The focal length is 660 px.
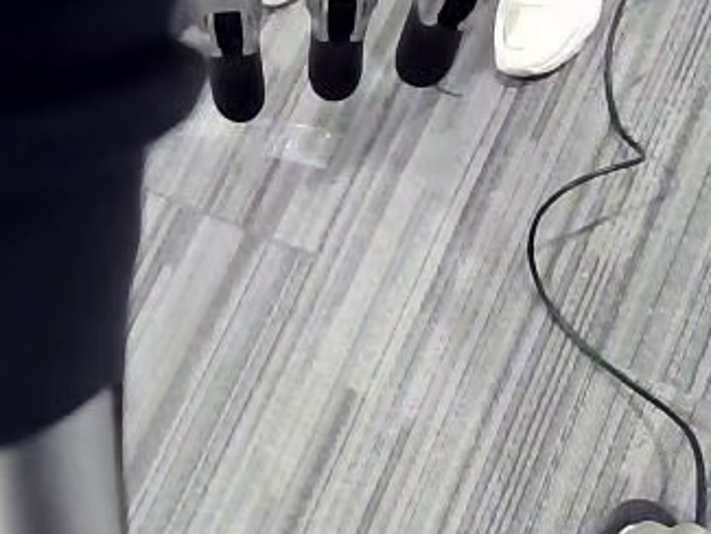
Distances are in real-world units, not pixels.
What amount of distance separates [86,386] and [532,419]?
0.641 metres

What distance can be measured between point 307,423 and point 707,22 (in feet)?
1.988

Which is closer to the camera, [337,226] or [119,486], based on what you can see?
[119,486]

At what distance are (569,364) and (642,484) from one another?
0.117 m

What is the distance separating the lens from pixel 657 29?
76.2cm

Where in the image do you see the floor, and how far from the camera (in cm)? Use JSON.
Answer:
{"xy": [499, 340], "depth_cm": 71.9}

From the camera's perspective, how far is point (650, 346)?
0.669 meters

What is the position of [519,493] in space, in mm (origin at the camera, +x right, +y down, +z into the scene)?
(151, 213, 670)

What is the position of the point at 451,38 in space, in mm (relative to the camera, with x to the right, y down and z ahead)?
(19, -47, 138)

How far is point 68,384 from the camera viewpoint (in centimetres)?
8.8

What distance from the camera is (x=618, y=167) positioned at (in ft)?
2.398

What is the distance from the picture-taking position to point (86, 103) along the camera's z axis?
0.176 ft

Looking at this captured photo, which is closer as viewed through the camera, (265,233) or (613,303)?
(613,303)

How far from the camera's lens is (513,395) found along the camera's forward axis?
698 mm

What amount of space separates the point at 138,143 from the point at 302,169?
2.744 feet

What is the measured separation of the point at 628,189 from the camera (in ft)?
2.357

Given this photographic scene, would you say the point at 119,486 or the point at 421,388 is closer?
the point at 119,486

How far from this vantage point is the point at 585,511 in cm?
64.7
